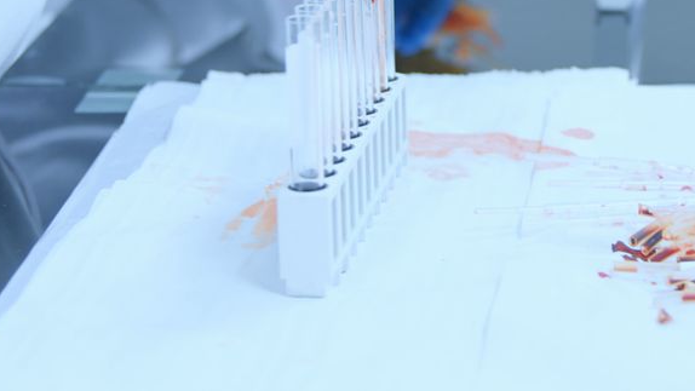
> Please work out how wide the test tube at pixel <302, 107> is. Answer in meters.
0.012 meters.
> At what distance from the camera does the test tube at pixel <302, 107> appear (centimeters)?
100.2 centimeters.
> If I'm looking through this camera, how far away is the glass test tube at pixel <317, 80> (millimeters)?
1000 millimeters.
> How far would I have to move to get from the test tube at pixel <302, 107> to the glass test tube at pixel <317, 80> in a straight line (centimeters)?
1.4 centimeters.
